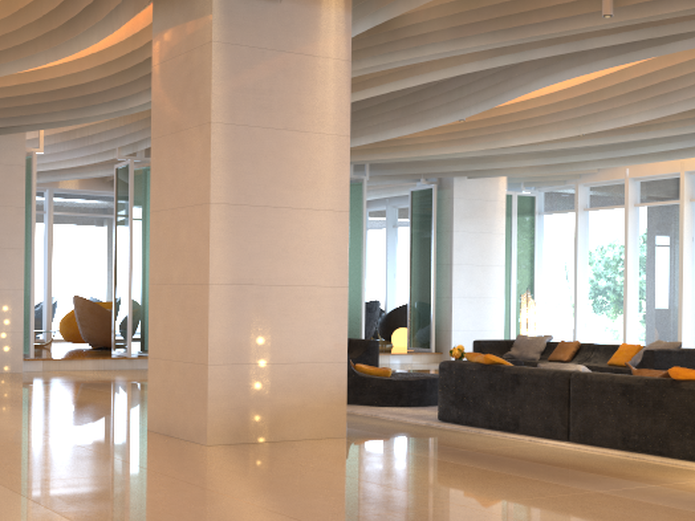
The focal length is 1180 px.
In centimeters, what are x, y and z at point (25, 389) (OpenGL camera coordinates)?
(-398, -160, -1475)

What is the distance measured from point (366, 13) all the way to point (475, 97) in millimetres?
4465

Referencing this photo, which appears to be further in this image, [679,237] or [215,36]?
[679,237]

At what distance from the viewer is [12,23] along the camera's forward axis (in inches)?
466

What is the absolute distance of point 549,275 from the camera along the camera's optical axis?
2372 centimetres

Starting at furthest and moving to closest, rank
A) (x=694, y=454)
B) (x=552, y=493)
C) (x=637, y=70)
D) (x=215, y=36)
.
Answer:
(x=637, y=70)
(x=215, y=36)
(x=694, y=454)
(x=552, y=493)

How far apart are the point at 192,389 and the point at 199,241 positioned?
1165 mm

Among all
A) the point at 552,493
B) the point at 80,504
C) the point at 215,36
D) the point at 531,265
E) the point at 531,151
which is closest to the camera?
the point at 80,504

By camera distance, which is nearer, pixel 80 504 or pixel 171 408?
pixel 80 504

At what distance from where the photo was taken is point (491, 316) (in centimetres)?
2252

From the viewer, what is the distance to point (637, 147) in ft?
59.3

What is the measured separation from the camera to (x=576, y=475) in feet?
25.1

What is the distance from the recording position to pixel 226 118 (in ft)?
30.3

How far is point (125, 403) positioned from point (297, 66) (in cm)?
489

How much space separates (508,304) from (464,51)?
12.7 meters

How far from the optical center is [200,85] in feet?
30.7

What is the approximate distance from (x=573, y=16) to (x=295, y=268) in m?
3.27

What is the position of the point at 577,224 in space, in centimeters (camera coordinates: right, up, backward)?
(448, 70, -2272)

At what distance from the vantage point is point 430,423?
425 inches

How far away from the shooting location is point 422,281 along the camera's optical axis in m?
22.6

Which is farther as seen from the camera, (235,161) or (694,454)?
(235,161)

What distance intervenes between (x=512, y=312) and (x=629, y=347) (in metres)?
7.82

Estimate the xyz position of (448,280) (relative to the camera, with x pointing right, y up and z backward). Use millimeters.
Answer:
(1923, -378, -22180)
